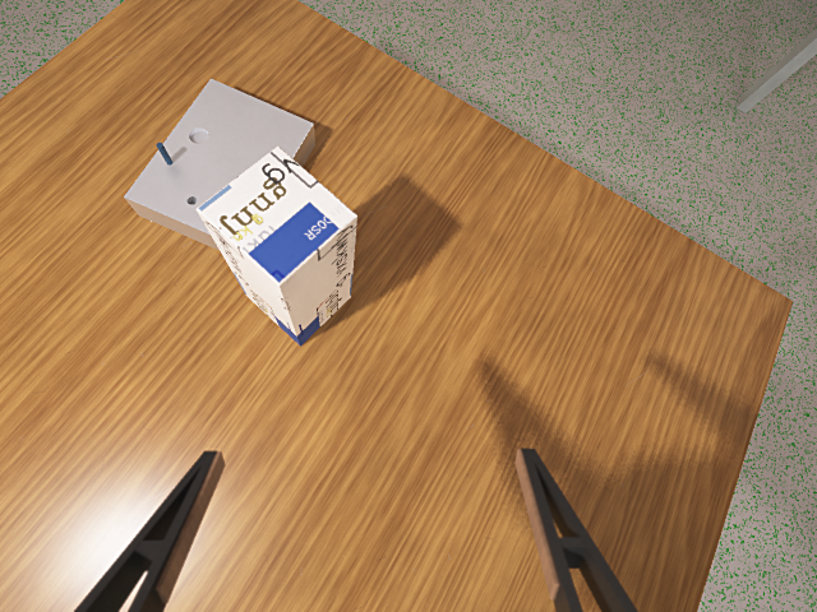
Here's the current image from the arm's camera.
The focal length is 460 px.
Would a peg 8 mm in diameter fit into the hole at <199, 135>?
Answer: Yep.
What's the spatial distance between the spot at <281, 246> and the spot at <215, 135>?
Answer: ~175 mm.
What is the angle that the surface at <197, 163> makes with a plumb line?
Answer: ~90 deg.
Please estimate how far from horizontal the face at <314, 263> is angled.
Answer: ~89 deg.
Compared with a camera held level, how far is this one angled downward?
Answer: ~71 deg.
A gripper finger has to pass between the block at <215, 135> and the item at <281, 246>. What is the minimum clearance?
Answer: ~19 mm.
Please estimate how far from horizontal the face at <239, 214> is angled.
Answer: ~0 deg.
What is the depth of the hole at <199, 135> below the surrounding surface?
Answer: ~4 mm.
